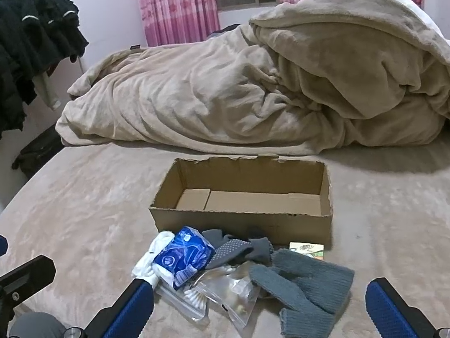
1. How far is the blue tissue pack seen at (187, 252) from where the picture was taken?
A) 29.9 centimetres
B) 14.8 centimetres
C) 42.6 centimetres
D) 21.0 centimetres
A) 29.9 centimetres
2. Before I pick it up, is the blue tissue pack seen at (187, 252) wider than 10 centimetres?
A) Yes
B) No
B) No
